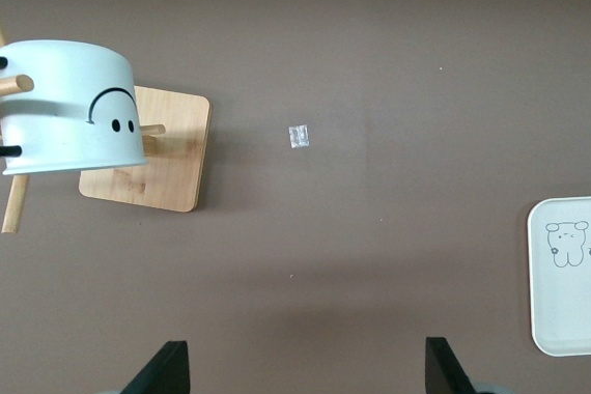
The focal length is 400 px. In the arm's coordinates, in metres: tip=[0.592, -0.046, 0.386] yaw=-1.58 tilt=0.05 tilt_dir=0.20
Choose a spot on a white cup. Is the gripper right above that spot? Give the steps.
White cup: pixel (77, 121)
Where the gripper would land: (331, 230)
Error right in the picture ≈ -0.165 m
Error up in the picture ≈ 0.113 m
Picture right, in the arm's axes = (cos(yaw), sin(yaw)) = (cos(-1.58), sin(-1.58)) = (-0.009, -1.000)
Picture up, in the arm's axes = (-sin(yaw), cos(yaw)) = (1.000, -0.009)
Move = error right × picture right + error up × picture up = -0.165 × (-0.009, -1.000) + 0.113 × (1.000, -0.009) = (0.114, 0.164) m
Goal = tip + move = (0.592, -0.046) + (0.114, 0.164) = (0.706, 0.118) m
Distance to move = √(0.114² + 0.164²) = 0.200 m
Lined up (within 0.02 m)? 0.200 ≥ 0.02, so no
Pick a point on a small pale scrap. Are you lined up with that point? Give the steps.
Small pale scrap: pixel (298, 132)
Where the gripper would land: (331, 230)
Error right in the picture ≈ -0.042 m
Error up in the picture ≈ 0.137 m
Picture right, in the arm's axes = (cos(yaw), sin(yaw)) = (cos(-1.58), sin(-1.58)) = (-0.009, -1.000)
Picture up, in the arm's axes = (-sin(yaw), cos(yaw)) = (1.000, -0.009)
Move = error right × picture right + error up × picture up = -0.042 × (-0.009, -1.000) + 0.137 × (1.000, -0.009) = (0.137, 0.041) m
Goal = tip + move = (0.592, -0.046) + (0.137, 0.041) = (0.729, -0.005) m
Distance to move = √(0.137² + 0.041²) = 0.143 m
Lined up (within 0.02 m)? 0.143 ≥ 0.02, so no
